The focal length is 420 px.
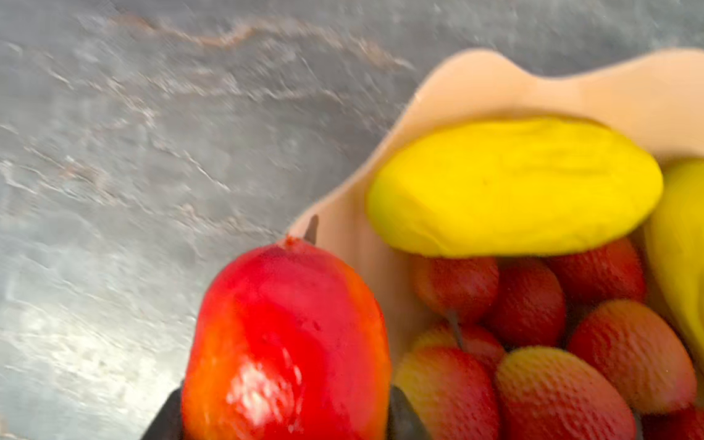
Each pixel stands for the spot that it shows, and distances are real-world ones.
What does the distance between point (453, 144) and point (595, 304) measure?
0.097 m

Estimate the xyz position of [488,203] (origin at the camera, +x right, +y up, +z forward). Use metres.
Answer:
(0.045, 0.006, 0.155)

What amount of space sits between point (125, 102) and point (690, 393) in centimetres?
26.5

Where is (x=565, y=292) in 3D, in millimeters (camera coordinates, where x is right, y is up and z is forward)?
(92, -28, 207)

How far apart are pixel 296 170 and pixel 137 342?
0.117m

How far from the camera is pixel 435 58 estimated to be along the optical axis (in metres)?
0.240

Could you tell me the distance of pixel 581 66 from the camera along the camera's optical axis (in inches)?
10.01

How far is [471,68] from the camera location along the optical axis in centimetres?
16.9

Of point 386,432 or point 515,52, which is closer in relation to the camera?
point 386,432

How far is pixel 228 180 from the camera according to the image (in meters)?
0.216

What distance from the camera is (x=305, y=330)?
0.076 metres

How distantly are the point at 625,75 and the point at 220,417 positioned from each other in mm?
198

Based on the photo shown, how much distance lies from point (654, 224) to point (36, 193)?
0.290m

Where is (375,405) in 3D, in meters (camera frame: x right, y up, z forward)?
(0.003, -0.030, 0.079)

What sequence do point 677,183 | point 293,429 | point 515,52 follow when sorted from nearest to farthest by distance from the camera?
point 293,429, point 677,183, point 515,52

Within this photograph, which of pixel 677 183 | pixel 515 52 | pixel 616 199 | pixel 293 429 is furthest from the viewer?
pixel 515 52

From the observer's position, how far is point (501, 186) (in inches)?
6.15

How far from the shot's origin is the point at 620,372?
6.68 inches

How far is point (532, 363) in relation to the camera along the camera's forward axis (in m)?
0.164

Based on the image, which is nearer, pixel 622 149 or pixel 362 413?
pixel 362 413

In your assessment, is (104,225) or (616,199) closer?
(616,199)

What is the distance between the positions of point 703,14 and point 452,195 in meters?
0.228

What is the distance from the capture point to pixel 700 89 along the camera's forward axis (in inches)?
7.45
